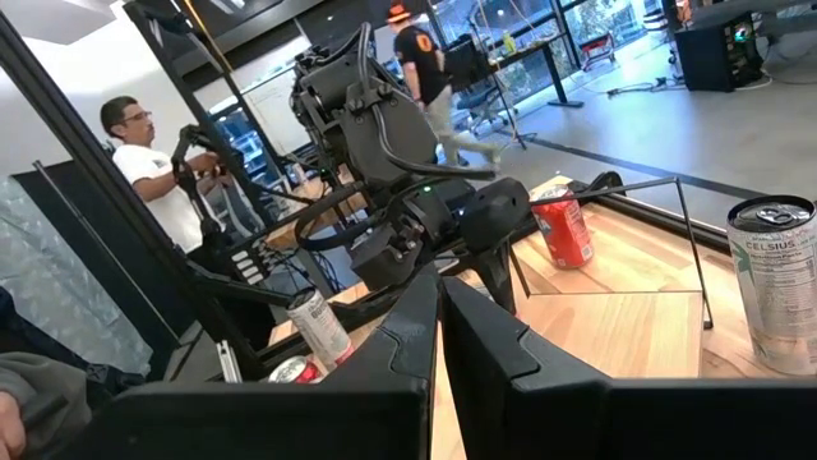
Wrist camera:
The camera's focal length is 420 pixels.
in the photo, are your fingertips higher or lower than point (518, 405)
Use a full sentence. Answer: The fingertips are higher in the photo.
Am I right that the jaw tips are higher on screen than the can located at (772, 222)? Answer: No.
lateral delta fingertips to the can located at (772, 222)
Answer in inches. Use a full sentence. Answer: The lateral move that lines the hand up with the can located at (772, 222) is 10.2in right.
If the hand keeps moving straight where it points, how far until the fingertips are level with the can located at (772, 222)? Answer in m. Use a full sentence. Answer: In the pointing direction, the distance still to close between the jaws and the can located at (772, 222) is 0.190m.
